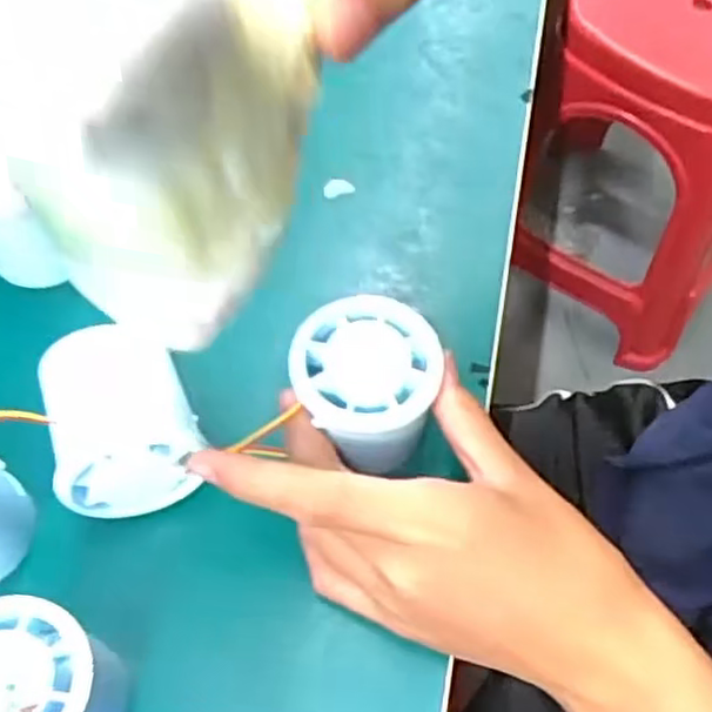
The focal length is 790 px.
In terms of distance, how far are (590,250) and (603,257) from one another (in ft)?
0.080

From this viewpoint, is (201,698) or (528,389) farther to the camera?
(528,389)

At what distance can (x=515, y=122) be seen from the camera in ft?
1.451

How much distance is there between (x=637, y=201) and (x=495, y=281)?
1.130 m

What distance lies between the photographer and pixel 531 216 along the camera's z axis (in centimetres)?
136.4

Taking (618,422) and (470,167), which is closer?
(470,167)

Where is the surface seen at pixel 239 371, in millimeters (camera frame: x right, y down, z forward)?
(-53, 9, 374)

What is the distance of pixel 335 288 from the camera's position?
0.388 m

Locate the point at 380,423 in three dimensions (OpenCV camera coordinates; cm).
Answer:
(0.9, 2.6, 29.2)

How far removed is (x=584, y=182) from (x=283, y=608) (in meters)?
1.214

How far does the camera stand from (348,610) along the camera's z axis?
29.7 centimetres

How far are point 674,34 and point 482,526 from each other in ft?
2.789

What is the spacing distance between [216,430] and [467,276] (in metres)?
0.139

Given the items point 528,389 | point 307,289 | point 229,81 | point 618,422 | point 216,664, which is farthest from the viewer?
point 528,389

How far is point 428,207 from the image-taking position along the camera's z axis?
0.411m

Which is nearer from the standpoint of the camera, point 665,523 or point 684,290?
point 665,523

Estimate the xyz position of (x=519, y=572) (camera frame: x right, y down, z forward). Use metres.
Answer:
(0.056, 0.074, 0.257)

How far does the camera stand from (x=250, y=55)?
7.36 inches

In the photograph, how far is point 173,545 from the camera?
0.320 meters

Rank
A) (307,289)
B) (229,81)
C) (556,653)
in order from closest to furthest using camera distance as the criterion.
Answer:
1. (229,81)
2. (556,653)
3. (307,289)

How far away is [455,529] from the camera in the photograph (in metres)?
0.254

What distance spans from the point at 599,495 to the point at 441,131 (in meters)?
0.229

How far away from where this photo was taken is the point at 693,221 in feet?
3.356
